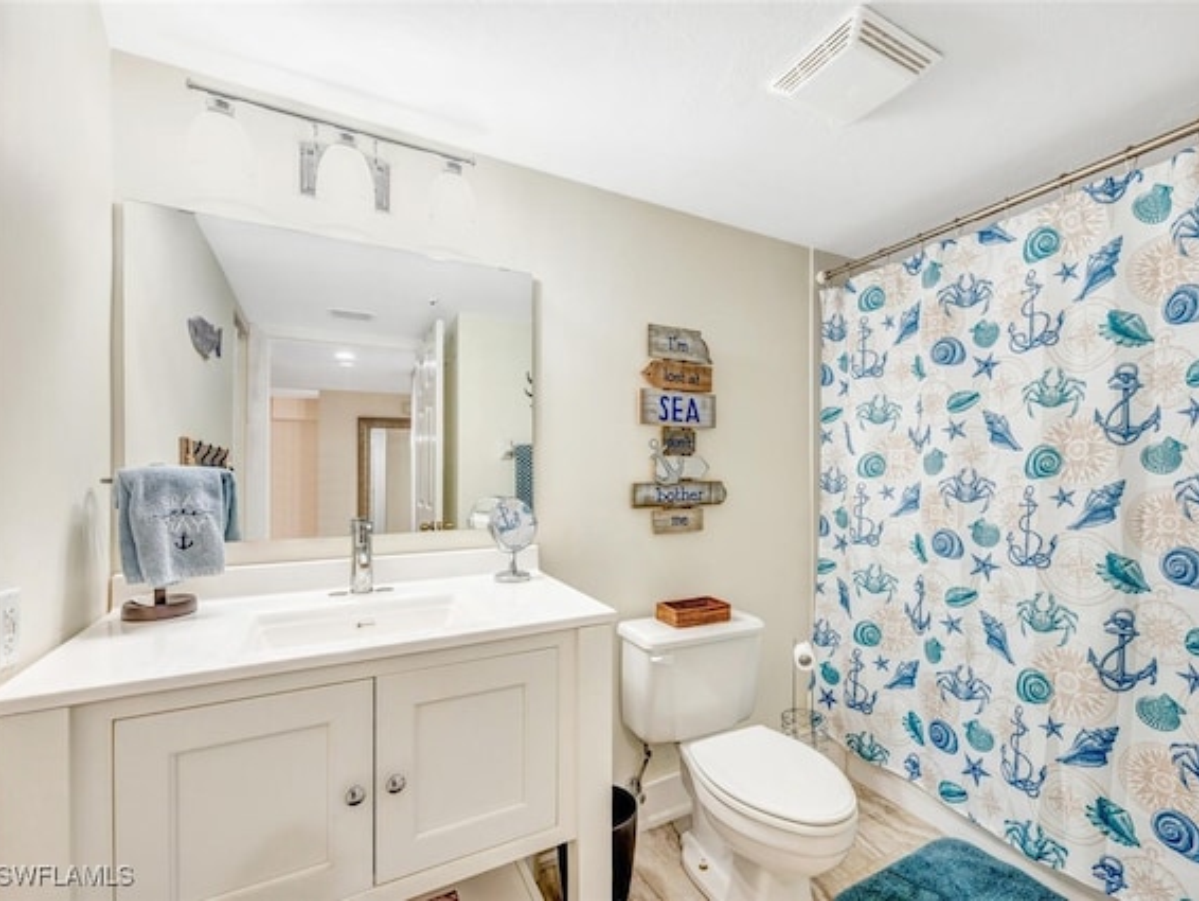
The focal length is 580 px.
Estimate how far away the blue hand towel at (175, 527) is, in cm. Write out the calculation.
Endpoints: (164, 464), (164, 588)
Real size ~ 26.2 cm
Apparent size = 588 - 464 = 124 px
Depth = focal length * real size / apparent size = 580 * 26.2 / 124 = 122.5 cm
